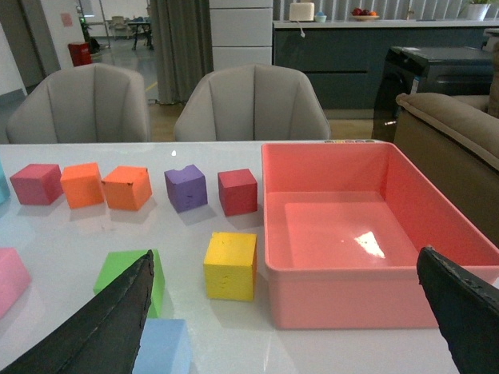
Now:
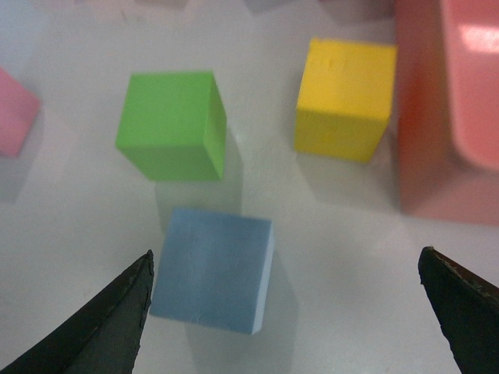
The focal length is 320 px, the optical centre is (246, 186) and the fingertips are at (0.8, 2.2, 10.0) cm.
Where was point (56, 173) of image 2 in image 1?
[32, 326]
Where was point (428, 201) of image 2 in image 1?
[279, 310]
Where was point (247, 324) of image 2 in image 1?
out of view
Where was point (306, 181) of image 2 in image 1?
[215, 315]
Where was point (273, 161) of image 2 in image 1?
[194, 305]
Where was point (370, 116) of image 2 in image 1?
[242, 264]
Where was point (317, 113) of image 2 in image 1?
[215, 265]
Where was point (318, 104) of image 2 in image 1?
[215, 261]
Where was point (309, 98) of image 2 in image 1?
[210, 259]
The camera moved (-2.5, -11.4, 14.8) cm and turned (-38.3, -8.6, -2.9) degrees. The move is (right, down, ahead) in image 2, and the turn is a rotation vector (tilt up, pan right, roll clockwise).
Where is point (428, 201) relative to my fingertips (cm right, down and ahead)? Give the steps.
In image 1: (279, 310)
Lens distortion: small
With the camera's turn undone = (279, 310) rotated by (38.3, 8.6, 2.9) degrees = (328, 90)
Parallax in y = 90 - 201 = -111 px
Pixels from centre = 90 - 186 = -96 px
Depth = (focal length * move down - pixels from centre * move ahead) / parallax = (320 * (-11.4) - (-96) * 14.8) / (-111) = (-3648 - (-1420.8)) / (-111) = -2227.2 / (-111) = 20.1 cm
Right of the camera = (x - centre x) * depth / focal length = (428 - 246) * 20.1 / 320 = 11.4 cm
Down from the camera = (y - centre y) * depth / focal length = (201 - 186) * 20.1 / 320 = 0.9 cm
Offset = (right, down, depth) - fingertips = (11.4, 0.9, 20.1) - (0.8, 2.2, 10.0) = (10.6, -1.3, 10.1) cm
If I closed now, would that point be between the fingertips? no
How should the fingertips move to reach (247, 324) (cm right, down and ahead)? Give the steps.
In image 1: out of view, so can't triangulate
Depth ≈ 16.1 cm
Right of the camera = (x - centre x) * depth / focal length = (247 - 246) * 16.1 / 320 = 0.1 cm
Down from the camera = (y - centre y) * depth / focal length = (324 - 186) * 16.1 / 320 = 6.9 cm
Offset = (right, down, depth) - fingertips = (0.1, 6.9, 16.1) - (0.8, 2.2, 10.0) = (-0.7, 4.7, 6.1) cm
If I closed now, would that point be between the fingertips? no
